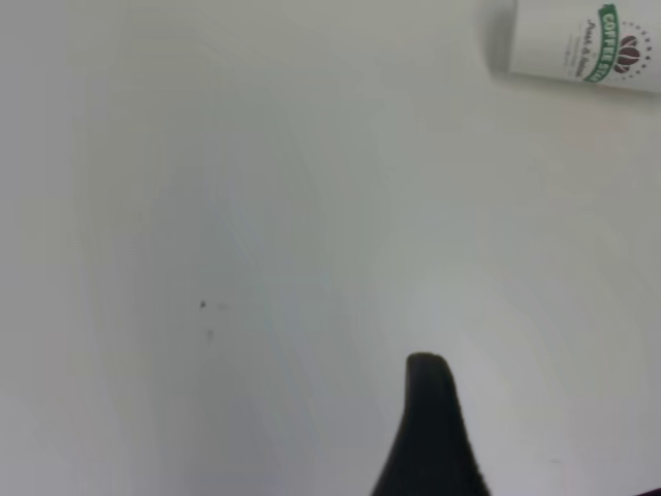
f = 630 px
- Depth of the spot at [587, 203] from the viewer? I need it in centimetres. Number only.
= 46.9
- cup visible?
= yes
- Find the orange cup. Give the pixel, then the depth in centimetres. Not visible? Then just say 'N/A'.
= N/A
